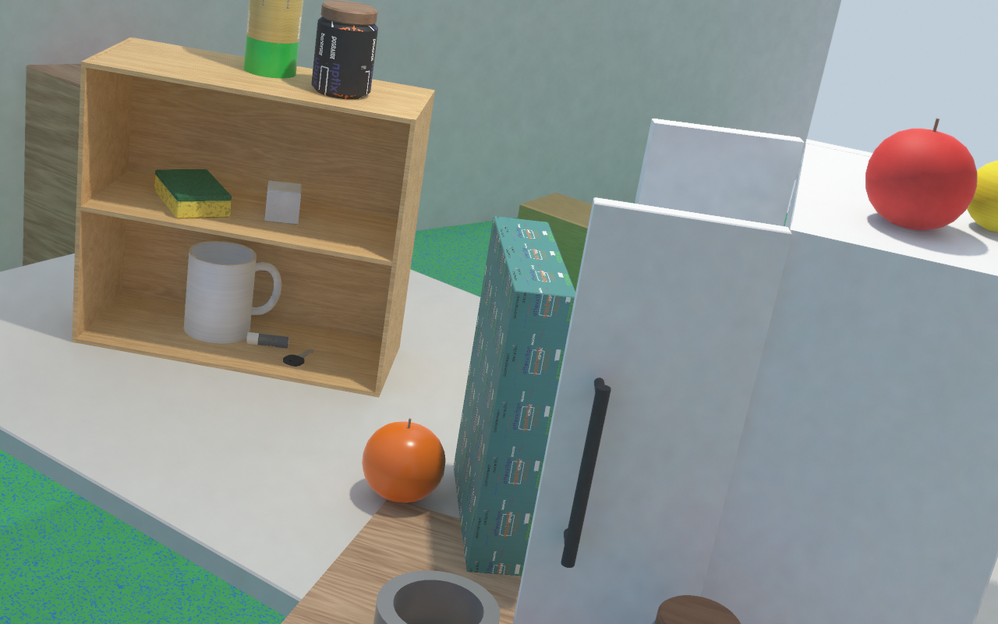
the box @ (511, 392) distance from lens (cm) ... 116
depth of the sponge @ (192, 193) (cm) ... 150
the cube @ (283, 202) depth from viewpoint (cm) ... 152
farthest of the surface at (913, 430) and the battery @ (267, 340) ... battery @ (267, 340)
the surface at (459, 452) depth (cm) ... 137
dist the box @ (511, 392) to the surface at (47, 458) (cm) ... 49
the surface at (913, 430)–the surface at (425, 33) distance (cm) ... 370
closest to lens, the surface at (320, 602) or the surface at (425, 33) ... surface at (320, 602)
